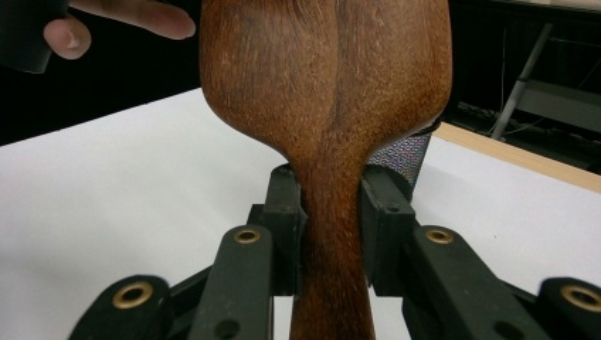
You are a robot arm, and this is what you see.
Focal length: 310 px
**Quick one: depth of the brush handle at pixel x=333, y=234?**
3 inches

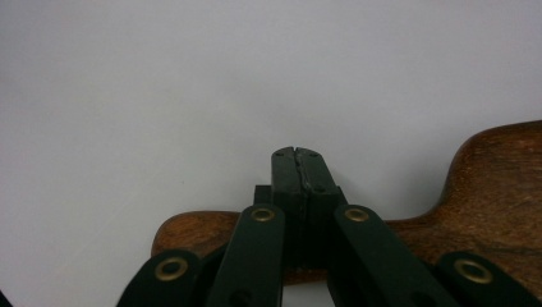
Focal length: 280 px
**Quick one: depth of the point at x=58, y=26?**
7 inches

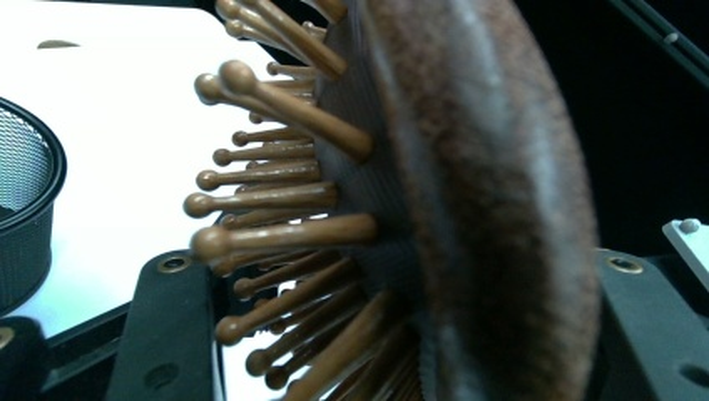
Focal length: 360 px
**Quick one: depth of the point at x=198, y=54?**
18 inches

